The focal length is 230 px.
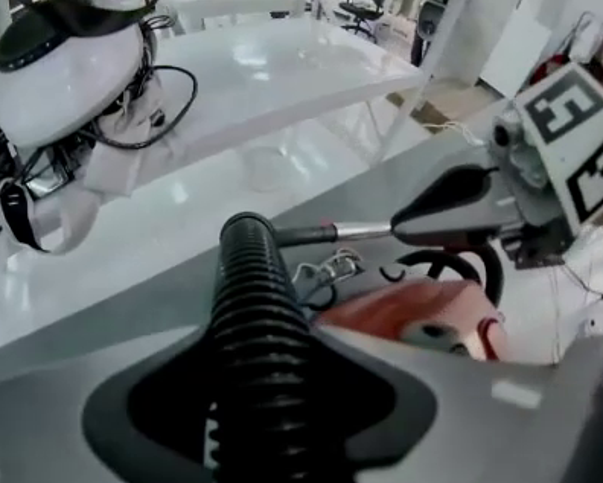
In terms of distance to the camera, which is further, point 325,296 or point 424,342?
point 325,296

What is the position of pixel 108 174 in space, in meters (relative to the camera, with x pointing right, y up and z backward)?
(-0.269, 0.090, -0.244)

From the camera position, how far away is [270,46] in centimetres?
53.1

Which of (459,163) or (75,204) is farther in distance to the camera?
(75,204)

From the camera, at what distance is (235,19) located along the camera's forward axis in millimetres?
649

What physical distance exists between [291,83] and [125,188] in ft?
1.349

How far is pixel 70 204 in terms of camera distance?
0.742ft

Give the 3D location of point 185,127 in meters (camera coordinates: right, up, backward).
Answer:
(-0.197, 0.198, -0.332)

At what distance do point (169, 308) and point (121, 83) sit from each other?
0.505 m

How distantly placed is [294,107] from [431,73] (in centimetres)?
60.0

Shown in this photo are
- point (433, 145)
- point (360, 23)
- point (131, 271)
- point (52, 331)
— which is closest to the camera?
point (52, 331)

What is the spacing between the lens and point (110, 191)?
0.258m

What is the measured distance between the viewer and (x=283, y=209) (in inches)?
32.62

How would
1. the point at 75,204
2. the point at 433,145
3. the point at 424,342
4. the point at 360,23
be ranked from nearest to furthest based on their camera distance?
the point at 424,342, the point at 75,204, the point at 433,145, the point at 360,23

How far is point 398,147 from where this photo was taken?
139.6cm

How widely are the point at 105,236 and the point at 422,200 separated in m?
0.902

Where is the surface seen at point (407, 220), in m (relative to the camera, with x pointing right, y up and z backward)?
(0.092, 0.017, -0.198)

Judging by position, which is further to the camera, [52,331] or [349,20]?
[349,20]

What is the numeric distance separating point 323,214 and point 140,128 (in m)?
0.571

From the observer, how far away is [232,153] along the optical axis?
912 millimetres

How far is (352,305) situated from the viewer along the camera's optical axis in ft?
0.738

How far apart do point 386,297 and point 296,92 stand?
431 mm

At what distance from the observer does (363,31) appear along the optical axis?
104.23 inches
